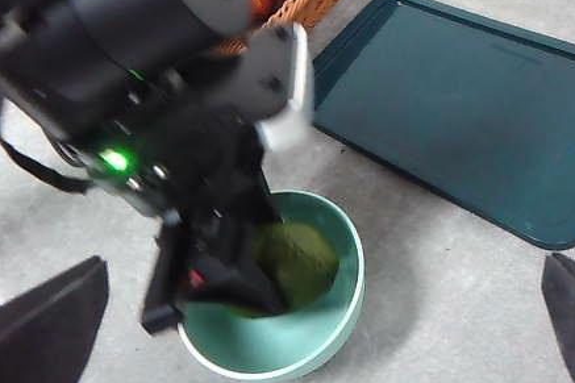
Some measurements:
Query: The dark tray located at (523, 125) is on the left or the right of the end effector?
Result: Right
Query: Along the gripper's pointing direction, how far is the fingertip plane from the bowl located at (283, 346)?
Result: 19.0cm
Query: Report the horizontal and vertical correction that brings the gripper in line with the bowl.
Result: Left by 2.6cm / down by 18.5cm
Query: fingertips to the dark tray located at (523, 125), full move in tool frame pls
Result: Right by 14.3cm / down by 8.0cm / forward by 29.9cm
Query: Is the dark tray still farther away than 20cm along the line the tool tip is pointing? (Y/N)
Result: Y
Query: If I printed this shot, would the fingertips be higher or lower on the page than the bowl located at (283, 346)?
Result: Higher
